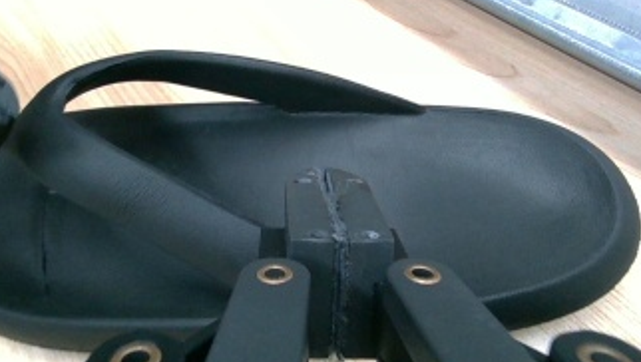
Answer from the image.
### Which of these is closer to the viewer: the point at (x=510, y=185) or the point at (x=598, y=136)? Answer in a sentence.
Looking at the point at (x=510, y=185) and the point at (x=598, y=136), what sits nearer the lens is the point at (x=510, y=185).

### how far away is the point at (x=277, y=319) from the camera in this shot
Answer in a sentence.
Looking through the camera, the point at (x=277, y=319) is about 0.061 m away.

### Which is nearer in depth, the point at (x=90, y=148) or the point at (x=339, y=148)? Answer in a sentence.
Checking the point at (x=90, y=148) against the point at (x=339, y=148), the one with less depth is the point at (x=90, y=148).

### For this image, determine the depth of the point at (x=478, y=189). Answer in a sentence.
The point at (x=478, y=189) sits 0.166 m from the camera.

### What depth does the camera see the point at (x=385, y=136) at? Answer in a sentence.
The picture puts the point at (x=385, y=136) at a depth of 0.180 m.

